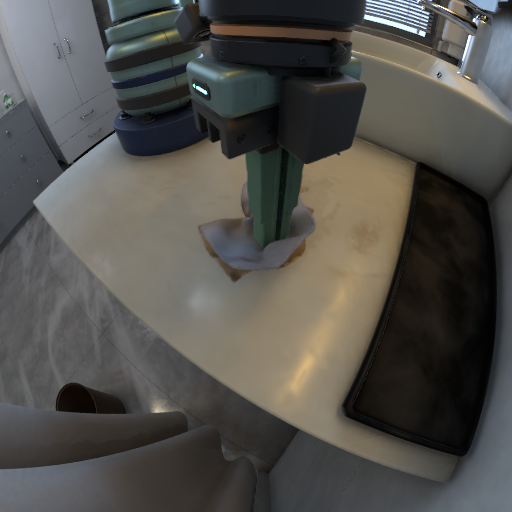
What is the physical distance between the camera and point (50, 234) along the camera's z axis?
1.313m

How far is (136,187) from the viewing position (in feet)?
0.892

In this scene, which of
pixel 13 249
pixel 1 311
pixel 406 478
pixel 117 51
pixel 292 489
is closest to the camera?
pixel 406 478

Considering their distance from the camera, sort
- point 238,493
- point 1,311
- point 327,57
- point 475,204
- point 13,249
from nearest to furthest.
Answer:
point 327,57 → point 475,204 → point 238,493 → point 1,311 → point 13,249

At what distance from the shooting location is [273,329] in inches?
6.98

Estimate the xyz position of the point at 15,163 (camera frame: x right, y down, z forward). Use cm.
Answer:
(-175.4, -67.5, 110.9)

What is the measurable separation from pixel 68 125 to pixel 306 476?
2476 mm

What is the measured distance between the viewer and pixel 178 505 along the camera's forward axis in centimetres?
25.4

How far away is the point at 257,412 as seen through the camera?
31.19 inches

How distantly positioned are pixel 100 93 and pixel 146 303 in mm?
2305

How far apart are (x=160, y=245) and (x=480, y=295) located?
1.053 ft

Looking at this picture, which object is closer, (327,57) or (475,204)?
(327,57)

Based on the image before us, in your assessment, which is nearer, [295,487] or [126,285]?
[126,285]

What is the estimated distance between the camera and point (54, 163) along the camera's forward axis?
1.423 m

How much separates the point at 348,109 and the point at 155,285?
0.189 meters

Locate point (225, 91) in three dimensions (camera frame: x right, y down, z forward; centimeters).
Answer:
(-1.1, -5.9, 7.5)

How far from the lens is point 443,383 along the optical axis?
0.450ft

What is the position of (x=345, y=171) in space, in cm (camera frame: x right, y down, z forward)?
(10.8, -10.2, 27.4)

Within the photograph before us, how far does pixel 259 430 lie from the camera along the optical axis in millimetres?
753

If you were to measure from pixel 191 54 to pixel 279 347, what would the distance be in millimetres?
344

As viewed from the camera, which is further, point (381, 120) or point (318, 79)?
point (381, 120)

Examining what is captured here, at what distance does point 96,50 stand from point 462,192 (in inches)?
95.77

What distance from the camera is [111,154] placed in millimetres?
324
